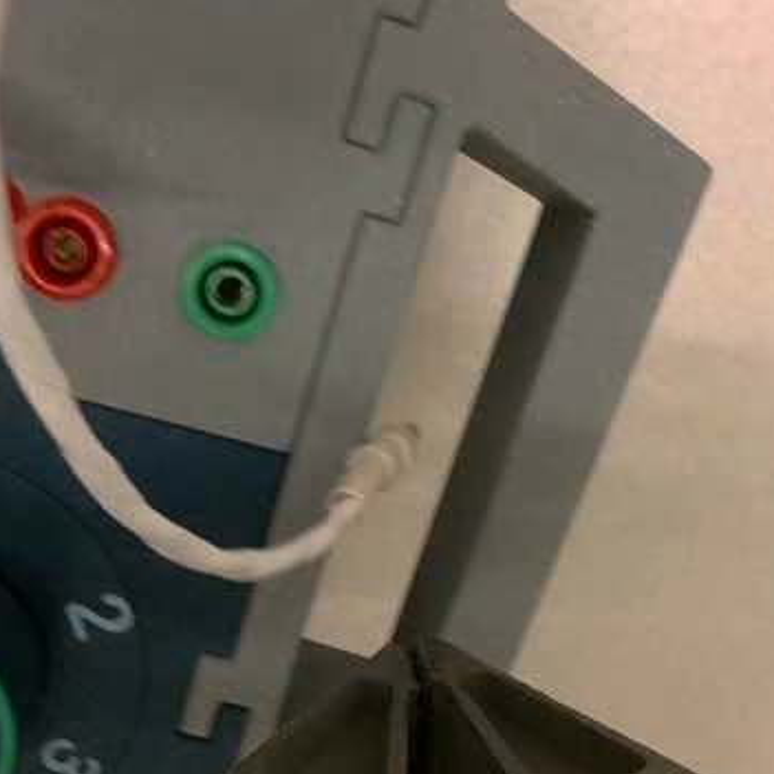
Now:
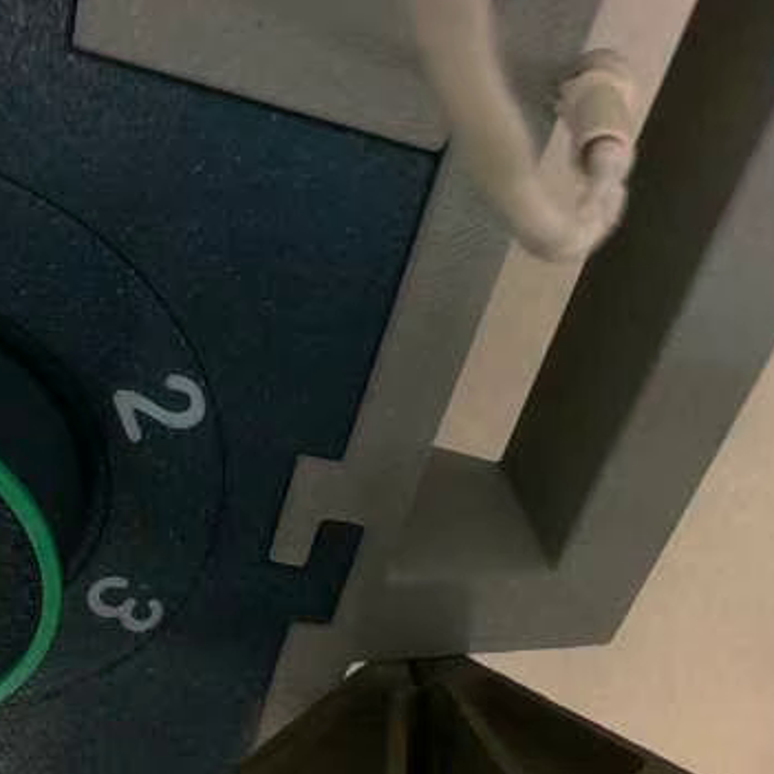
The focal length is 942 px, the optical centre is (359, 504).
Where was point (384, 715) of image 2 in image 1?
on the gripper
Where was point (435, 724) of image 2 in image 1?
on the gripper
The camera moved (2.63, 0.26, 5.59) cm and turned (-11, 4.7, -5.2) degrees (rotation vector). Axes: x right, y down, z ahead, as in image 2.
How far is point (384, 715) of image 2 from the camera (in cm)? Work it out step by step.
Match in image 1: it moves with the camera, so can't triangulate
Depth ~ 10.6 cm
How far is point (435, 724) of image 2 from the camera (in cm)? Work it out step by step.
Match in image 1: it moves with the camera, so can't triangulate
Depth ~ 11.9 cm
